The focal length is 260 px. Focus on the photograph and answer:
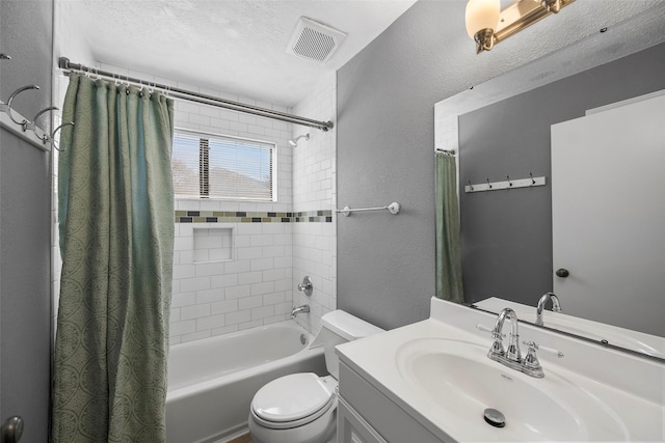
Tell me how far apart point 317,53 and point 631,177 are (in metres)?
1.71

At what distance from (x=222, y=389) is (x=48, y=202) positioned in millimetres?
1292

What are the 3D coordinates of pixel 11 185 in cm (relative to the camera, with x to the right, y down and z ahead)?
(-100, -11, 82)

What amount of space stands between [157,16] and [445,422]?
7.23ft

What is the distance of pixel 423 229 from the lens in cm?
135

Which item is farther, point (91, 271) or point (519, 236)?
point (91, 271)

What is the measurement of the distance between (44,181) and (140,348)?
0.85m

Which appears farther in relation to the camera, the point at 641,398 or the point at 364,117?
the point at 364,117

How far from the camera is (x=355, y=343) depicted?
0.95 meters

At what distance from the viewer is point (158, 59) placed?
6.21ft

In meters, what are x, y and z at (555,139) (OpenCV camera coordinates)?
(0.74, -0.27, 0.88)

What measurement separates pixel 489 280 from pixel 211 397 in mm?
1620

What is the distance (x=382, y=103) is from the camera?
5.24ft

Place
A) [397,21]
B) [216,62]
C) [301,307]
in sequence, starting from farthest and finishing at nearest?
[301,307], [216,62], [397,21]

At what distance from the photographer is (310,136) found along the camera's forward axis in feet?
7.64

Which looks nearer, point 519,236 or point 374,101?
point 519,236

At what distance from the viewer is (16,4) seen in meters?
0.86

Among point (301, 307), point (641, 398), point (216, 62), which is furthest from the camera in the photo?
point (301, 307)

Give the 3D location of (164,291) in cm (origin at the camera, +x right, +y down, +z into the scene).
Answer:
(-86, 36, 136)

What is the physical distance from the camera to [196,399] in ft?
4.92

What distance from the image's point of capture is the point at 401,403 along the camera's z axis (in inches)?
26.0

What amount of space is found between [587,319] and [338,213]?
146cm

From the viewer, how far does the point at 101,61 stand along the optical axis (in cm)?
191
